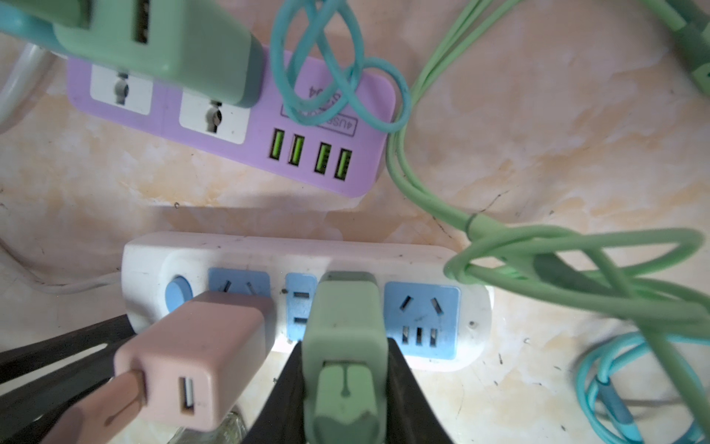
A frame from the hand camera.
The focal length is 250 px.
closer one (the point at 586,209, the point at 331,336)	point at 331,336
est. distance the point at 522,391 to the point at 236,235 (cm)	18.8
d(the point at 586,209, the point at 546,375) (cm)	8.8
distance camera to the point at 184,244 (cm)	13.3
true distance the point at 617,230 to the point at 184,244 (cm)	22.1
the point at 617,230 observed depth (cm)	12.3
